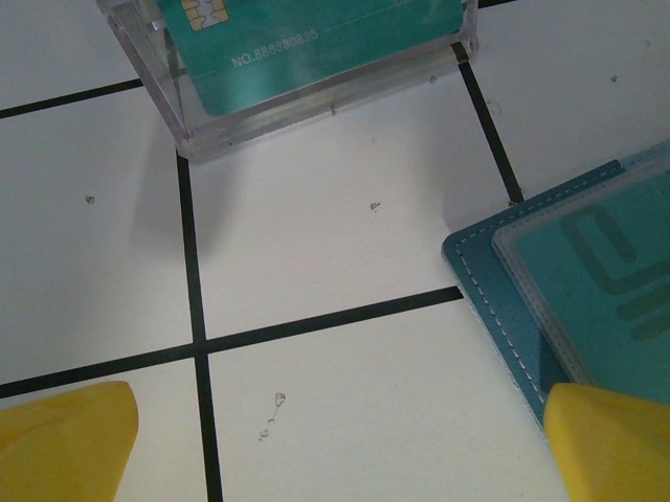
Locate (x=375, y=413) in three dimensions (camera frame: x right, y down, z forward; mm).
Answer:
(11, 42, 108)

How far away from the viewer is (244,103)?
13.0cm

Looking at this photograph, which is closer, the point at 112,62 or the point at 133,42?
the point at 133,42

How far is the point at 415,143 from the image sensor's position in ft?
0.433

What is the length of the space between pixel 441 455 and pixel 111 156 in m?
0.138

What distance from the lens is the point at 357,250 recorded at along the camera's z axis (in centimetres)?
12.2

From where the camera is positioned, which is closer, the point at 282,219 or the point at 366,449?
the point at 366,449

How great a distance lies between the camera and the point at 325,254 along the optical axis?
12.3 cm

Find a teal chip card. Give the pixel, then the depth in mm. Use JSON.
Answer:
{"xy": [314, 42], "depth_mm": 124}

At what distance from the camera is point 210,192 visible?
5.23 inches

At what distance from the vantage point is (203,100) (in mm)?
127

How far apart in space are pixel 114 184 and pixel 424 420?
12.1 cm

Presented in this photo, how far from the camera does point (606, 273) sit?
0.105m

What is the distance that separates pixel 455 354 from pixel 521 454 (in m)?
0.028

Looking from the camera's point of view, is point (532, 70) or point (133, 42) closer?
point (133, 42)

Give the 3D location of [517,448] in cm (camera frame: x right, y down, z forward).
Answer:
(4.6, 4.9, 10.2)

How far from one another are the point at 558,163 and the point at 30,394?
170mm

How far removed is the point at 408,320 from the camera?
114 mm
